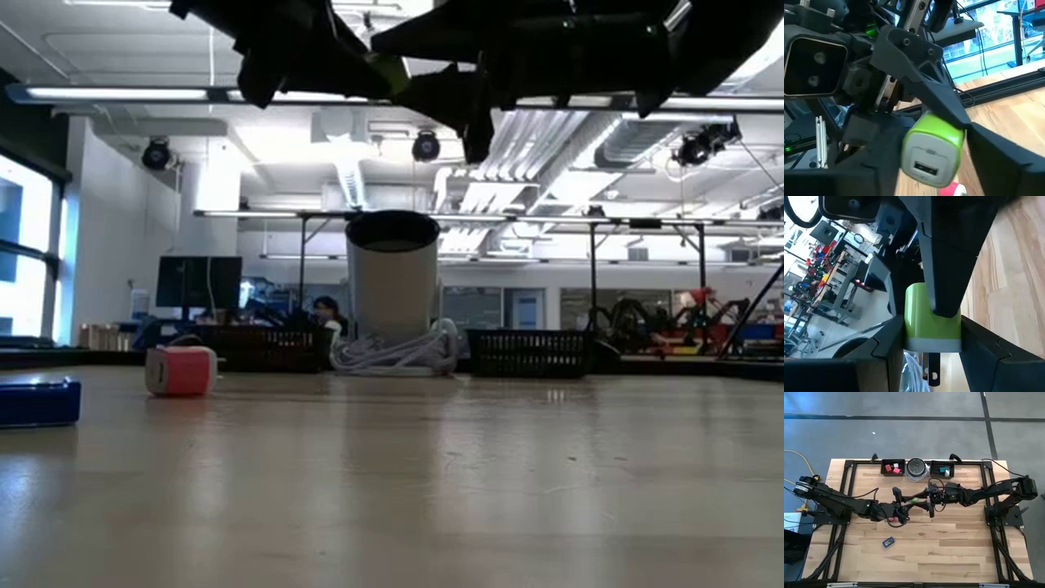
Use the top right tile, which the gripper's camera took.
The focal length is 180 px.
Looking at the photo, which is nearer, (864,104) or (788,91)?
(788,91)

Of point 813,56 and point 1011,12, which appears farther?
point 1011,12

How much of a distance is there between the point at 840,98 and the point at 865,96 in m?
0.021

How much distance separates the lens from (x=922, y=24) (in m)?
0.151

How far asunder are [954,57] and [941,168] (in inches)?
137.93

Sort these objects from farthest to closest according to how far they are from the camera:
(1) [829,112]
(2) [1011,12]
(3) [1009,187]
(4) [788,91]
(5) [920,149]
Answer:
(2) [1011,12] > (1) [829,112] > (4) [788,91] > (5) [920,149] > (3) [1009,187]

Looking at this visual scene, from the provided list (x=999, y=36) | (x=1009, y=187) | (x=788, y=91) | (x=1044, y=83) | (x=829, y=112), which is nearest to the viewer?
(x=1009, y=187)

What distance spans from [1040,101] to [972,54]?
308.9 centimetres

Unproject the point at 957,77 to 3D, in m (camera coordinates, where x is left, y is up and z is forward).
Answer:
(-0.706, 0.331, 2.947)

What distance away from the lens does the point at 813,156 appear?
215.3 centimetres

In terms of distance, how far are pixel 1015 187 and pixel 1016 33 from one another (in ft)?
8.591

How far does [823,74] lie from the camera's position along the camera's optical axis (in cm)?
13.9

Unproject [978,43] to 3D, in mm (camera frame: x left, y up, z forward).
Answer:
(-1170, 989, 3272)

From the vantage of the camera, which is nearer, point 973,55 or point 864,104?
point 864,104

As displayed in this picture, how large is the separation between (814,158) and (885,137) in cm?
240.8

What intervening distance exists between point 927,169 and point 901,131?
2.3cm

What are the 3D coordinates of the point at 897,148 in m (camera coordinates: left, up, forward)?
(0.008, -0.024, 0.089)

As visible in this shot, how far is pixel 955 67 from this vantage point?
330.0cm

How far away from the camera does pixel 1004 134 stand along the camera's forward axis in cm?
40.4

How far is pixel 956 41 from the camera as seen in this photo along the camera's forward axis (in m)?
0.937

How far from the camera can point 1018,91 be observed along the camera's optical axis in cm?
51.8

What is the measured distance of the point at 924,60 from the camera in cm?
14.2

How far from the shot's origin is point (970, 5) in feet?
10.065
